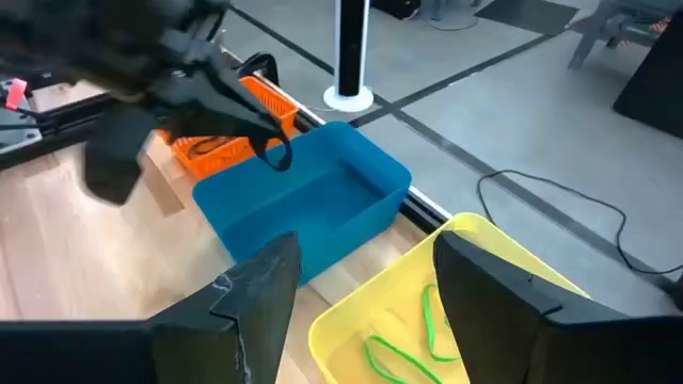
left or right of the jaws: the yellow basket @ (406,309)
1. right
2. left
Answer: 1. right
by how far is the yellow basket @ (406,309) above or below the gripper axis in the wrist cam image
1. up by 15.5 centimeters
2. down by 15.5 centimeters
Answer: 2. down by 15.5 centimeters
Determine whether the blue basket @ (308,203) is within 36 centimeters of the end-effector fingertips.
1. Yes
2. No
Answer: 1. Yes
Determine the axial distance between the fingertips and the yellow basket @ (406,309).
1. 27.4 centimeters
2. 47.6 centimeters
3. 82.9 centimeters
4. 15.7 centimeters
Answer: 4. 15.7 centimeters
